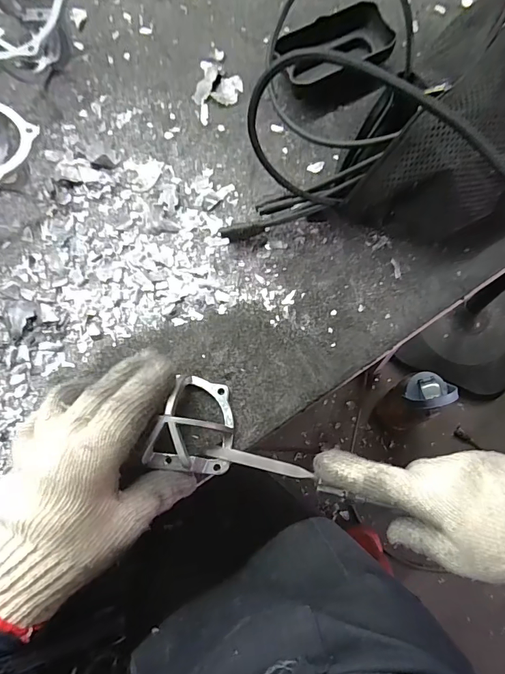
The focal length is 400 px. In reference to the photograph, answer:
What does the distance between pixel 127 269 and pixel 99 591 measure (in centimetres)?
80.7

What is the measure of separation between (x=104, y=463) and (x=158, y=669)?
286mm

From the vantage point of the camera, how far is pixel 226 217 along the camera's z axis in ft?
1.323

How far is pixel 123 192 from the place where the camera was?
420mm

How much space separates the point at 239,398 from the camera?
0.345 meters

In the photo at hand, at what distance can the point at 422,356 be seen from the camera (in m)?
1.073

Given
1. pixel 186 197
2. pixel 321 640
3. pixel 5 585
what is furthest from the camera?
pixel 186 197

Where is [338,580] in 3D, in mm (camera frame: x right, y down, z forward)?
(89, 258, 374)

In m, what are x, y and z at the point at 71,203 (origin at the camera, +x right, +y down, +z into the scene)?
(-0.148, -0.105, 0.419)

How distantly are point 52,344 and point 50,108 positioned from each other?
222 millimetres

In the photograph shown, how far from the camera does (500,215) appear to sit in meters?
0.358

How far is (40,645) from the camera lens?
0.767 m

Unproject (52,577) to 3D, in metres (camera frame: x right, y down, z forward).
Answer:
(-0.122, 0.152, 0.251)

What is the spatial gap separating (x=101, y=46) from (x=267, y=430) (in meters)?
0.392

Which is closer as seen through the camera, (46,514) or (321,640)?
(46,514)

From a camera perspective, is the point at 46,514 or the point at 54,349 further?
the point at 54,349

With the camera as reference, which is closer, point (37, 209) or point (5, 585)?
point (5, 585)

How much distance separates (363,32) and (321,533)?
0.512 metres

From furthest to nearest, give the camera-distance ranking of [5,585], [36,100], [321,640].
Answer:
[36,100]
[321,640]
[5,585]

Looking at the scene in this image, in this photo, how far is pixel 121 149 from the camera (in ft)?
1.425

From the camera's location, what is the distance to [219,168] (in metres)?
0.421

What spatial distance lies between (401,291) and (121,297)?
244 mm

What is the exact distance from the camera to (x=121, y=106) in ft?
1.480
